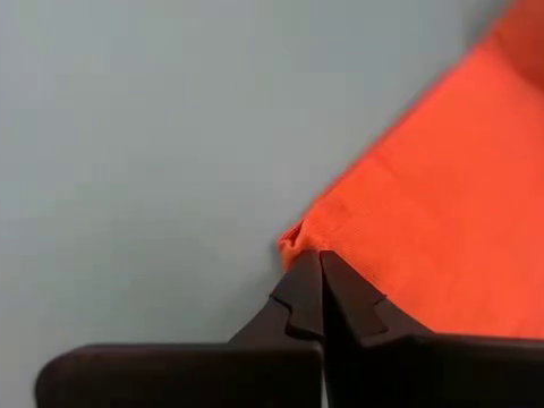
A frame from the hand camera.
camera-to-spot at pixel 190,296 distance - 0.122m
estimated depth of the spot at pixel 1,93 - 0.129m
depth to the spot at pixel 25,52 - 0.135m
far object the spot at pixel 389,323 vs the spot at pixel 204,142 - The spot at pixel 204,142
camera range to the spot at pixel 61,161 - 0.126m
